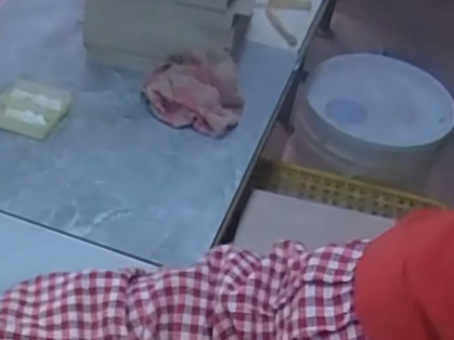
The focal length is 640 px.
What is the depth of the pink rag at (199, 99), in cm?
69.6
